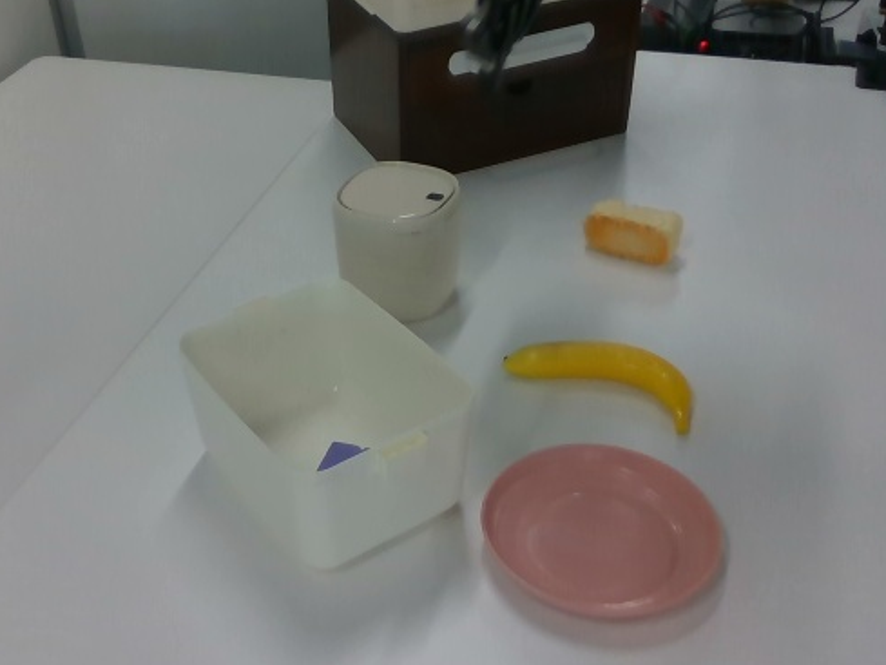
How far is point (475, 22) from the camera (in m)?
1.041
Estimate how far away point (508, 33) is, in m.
1.072
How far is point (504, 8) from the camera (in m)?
1.049
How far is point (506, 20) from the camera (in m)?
1.060
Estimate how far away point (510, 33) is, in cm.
107.5
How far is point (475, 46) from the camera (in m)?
1.061
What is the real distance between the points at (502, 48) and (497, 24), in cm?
3.8
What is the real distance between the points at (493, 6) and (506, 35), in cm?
4.5
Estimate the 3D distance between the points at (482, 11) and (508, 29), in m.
0.040
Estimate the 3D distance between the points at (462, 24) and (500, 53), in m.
0.069
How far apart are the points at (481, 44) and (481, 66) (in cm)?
6.9
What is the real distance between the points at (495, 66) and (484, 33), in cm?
7.7
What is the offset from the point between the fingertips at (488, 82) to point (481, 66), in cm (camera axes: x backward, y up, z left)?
2.5, 1.1, 1.1
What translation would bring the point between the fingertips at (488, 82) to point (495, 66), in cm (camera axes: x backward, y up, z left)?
2.7, 1.0, -0.3
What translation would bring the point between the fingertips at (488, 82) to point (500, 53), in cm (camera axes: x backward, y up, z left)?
4.5, 1.8, -0.6
